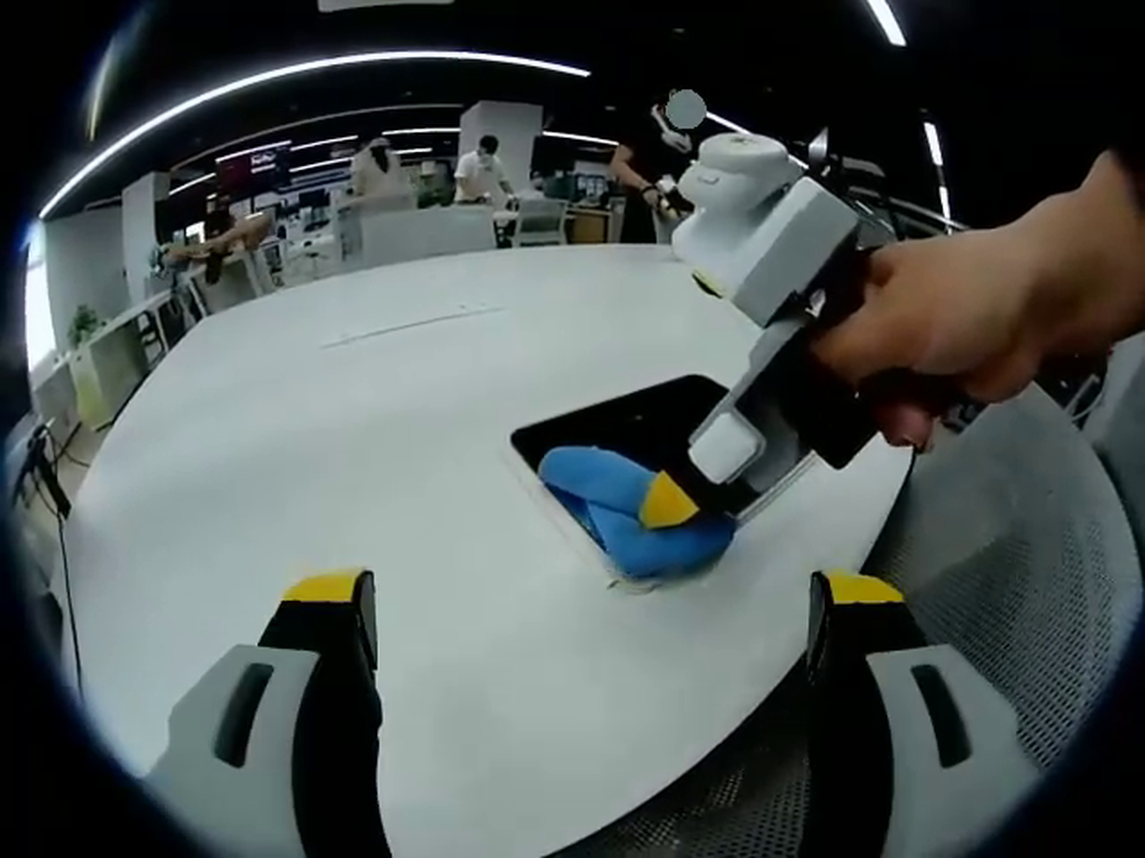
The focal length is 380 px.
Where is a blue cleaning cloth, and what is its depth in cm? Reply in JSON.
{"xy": [598, 483], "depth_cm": 22.6}
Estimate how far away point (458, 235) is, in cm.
108.5
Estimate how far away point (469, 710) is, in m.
0.136
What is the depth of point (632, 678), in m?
0.156
